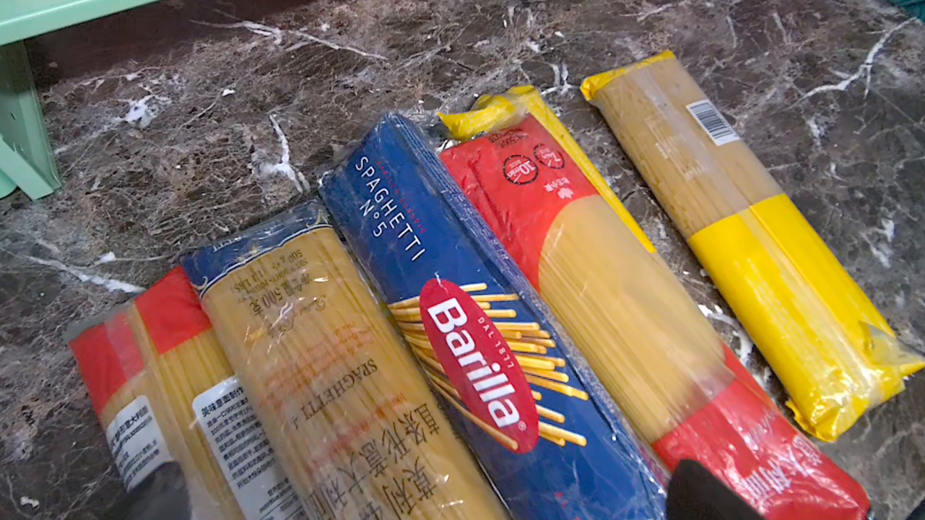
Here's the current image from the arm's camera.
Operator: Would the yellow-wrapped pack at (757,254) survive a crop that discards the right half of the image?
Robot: no
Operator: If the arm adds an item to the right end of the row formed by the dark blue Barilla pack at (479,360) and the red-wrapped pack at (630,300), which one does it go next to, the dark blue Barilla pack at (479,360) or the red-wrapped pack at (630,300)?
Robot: the red-wrapped pack
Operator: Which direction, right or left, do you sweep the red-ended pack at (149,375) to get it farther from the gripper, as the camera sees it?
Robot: left
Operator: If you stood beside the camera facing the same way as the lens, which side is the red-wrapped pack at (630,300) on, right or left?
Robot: right
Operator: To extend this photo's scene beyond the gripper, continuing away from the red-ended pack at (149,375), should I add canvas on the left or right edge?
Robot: right
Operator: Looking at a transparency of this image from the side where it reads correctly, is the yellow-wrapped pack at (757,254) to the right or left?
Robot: right
